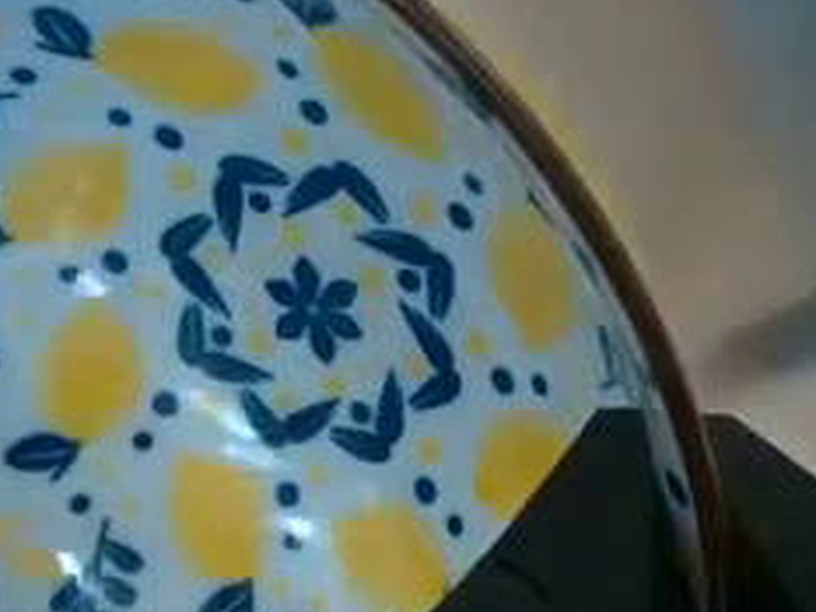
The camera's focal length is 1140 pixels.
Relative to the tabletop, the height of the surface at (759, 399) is 0 cm.
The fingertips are 23 cm off the tabletop.
